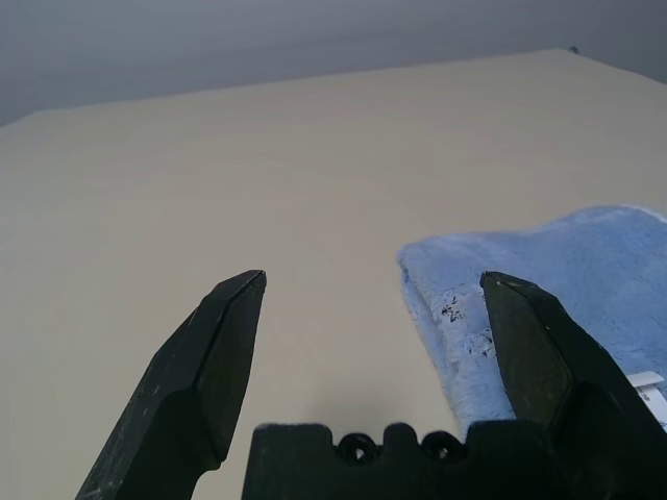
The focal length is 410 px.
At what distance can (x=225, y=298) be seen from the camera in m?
0.098

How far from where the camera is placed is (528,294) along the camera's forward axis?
0.099 meters

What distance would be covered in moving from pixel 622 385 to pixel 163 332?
0.209 metres

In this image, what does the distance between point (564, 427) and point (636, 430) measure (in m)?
0.016

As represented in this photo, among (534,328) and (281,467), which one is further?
(534,328)

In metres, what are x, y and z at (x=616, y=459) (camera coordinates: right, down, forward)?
(0.049, 0.035, 0.069)

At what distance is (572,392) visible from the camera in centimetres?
7.7

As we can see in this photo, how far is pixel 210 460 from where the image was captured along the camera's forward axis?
8.5 cm

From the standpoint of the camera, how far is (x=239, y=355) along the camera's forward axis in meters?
0.100

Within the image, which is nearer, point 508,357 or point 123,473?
point 123,473

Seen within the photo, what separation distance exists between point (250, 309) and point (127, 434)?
46 millimetres

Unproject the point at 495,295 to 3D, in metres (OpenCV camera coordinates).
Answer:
(0.046, 0.012, 0.113)

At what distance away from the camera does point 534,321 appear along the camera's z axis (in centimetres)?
9.2

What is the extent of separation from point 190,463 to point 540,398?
0.243ft

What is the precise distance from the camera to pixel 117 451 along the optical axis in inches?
2.56

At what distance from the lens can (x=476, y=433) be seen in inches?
2.54

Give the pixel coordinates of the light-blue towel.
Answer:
[543,280]
